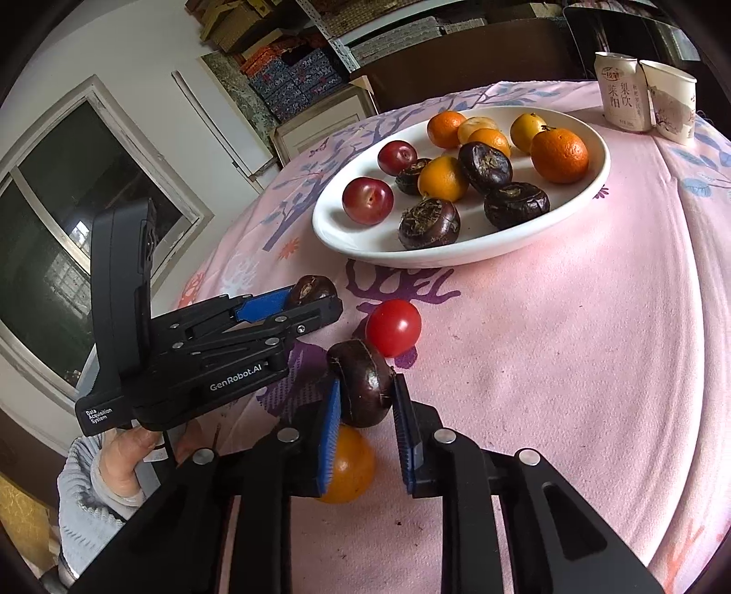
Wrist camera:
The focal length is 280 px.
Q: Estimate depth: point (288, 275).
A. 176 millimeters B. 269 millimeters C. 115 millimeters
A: B
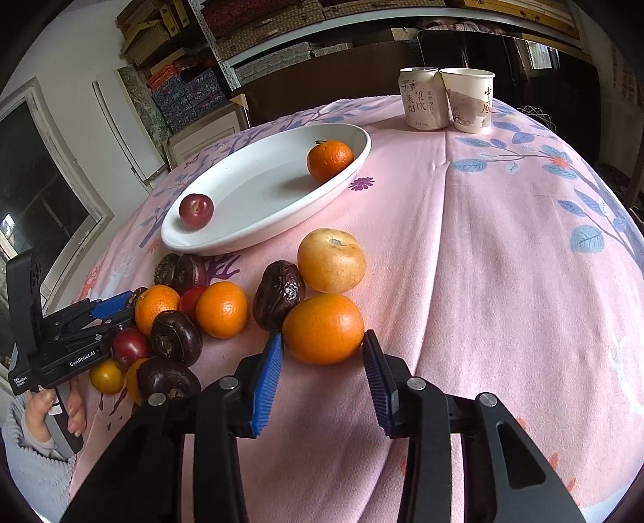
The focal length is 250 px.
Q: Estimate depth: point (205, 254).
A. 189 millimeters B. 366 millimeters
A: A
